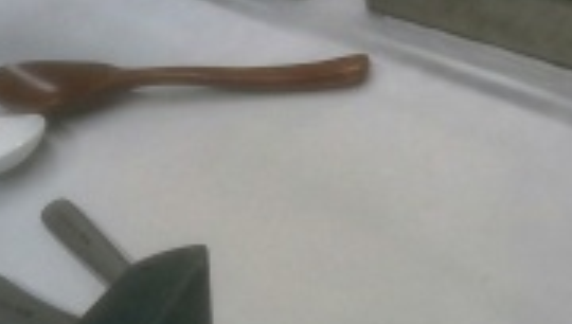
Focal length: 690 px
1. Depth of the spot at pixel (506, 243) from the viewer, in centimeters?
approx. 20.8 centimeters
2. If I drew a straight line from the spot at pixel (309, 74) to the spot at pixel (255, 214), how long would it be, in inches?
approx. 2.8 inches
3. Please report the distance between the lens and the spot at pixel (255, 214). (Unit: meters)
approx. 0.251 meters
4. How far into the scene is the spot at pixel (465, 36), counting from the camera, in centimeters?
approx. 28.4 centimeters
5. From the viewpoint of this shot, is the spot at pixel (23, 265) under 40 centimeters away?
yes
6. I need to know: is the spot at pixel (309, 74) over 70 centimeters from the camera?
no
